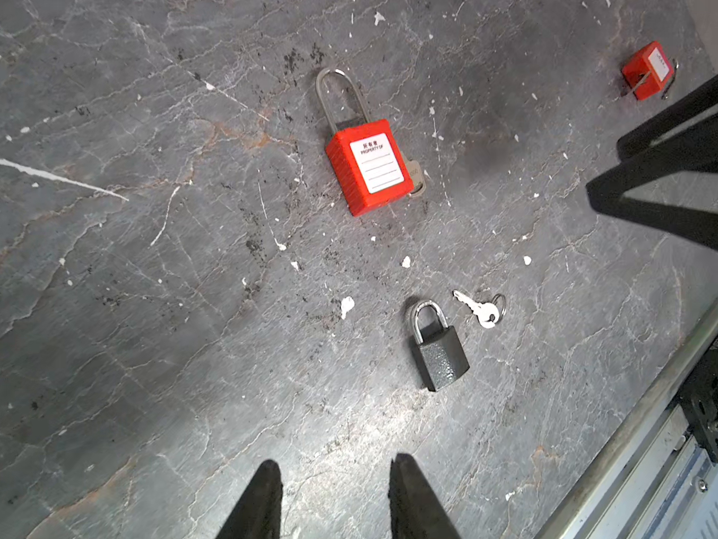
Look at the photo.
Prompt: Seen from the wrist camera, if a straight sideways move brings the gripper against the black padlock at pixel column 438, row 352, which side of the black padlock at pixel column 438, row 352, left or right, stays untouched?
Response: Right

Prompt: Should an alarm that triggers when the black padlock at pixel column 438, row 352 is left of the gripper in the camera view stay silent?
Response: Yes

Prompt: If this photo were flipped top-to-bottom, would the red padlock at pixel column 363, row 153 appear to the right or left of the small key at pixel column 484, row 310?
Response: Left

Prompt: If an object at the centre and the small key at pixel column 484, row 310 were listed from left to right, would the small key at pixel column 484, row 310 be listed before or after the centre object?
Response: After

